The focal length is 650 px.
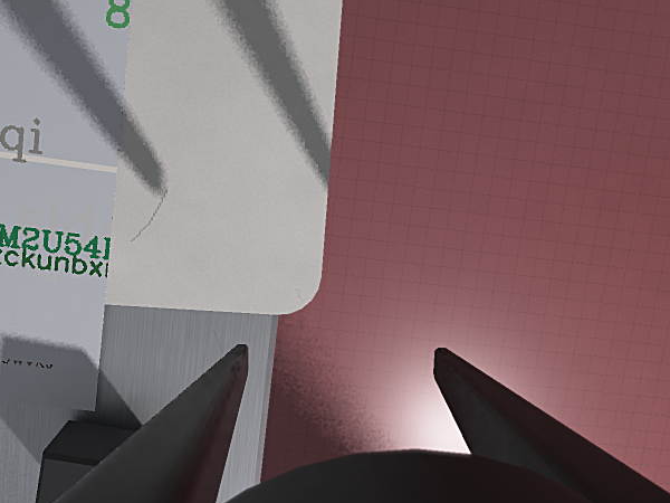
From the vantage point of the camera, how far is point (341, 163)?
3.148 ft

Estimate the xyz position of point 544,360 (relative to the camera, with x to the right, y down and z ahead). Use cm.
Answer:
(33.0, 17.2, 102.8)

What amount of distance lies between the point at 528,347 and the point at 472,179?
0.280m

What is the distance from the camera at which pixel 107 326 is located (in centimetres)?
20.5

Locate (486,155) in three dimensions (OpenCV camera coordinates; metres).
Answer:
(0.226, -0.143, 0.972)

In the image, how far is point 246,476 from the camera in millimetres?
216

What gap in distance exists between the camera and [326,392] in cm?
101.4

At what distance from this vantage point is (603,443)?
105.7cm

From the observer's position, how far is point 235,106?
0.196 metres

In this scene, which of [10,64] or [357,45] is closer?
[10,64]

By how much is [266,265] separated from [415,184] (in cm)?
78.7

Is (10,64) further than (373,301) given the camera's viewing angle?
No

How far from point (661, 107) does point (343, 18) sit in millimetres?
494

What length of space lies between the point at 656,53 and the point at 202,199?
0.963 m

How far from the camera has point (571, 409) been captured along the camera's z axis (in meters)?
1.045

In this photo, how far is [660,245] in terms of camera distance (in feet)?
3.317

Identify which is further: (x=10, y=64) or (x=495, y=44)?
(x=495, y=44)
